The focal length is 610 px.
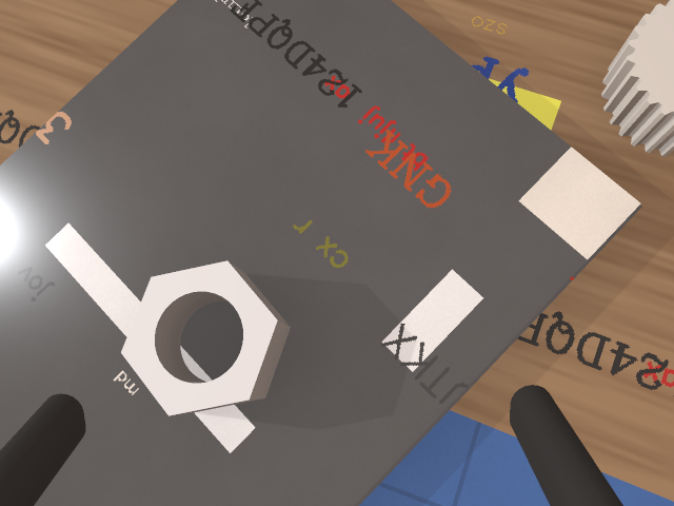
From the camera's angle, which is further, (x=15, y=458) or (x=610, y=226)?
(x=610, y=226)

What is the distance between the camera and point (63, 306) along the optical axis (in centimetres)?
19.5

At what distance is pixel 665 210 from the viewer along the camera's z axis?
19.2 cm

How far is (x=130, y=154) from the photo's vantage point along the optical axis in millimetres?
204

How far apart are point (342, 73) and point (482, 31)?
5.2cm

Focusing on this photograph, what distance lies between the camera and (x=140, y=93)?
0.683 feet

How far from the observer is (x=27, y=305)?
19.6 centimetres

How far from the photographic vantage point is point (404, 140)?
19.5 cm

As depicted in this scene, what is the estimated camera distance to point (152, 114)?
206mm

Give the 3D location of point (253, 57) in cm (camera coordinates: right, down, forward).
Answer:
(-2.8, -6.6, 20.7)

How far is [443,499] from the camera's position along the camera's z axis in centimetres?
18.1

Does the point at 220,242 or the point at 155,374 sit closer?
the point at 155,374

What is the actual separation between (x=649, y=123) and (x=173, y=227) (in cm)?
14.9

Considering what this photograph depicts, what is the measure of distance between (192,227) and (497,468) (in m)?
0.119

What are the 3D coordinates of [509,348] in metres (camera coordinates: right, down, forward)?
(0.053, 0.029, 0.188)

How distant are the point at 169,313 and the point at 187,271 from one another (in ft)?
0.045
